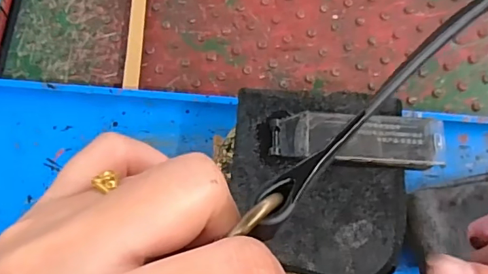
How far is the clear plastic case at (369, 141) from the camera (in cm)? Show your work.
Endpoints: (271, 134), (445, 144)
Actual span: about 15.5 cm
Span in the image = sqrt((445 - 271)^2 + (144 - 134)^2) = 174 px
Focal length: about 470 px
Distance = focal length * actual span / span in the image = 470 * 15.5 / 174 = 41.9 cm
